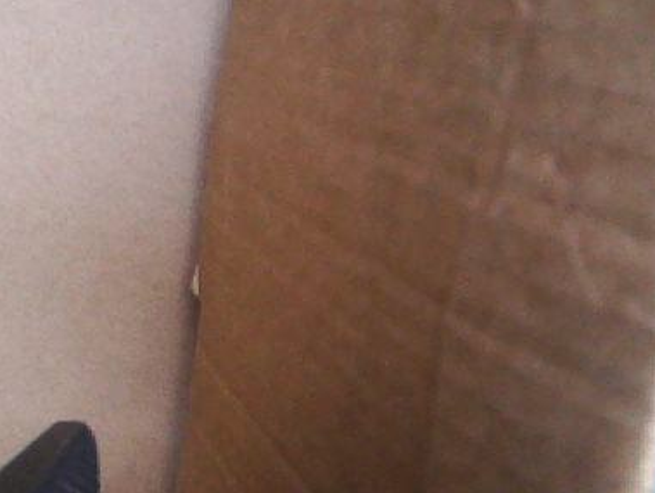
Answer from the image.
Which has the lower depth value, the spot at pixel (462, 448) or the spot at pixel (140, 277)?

spot at pixel (462, 448)

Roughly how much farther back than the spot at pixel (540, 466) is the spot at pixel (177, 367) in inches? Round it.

4

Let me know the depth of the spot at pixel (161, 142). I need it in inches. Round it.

6

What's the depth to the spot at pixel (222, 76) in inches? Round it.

6

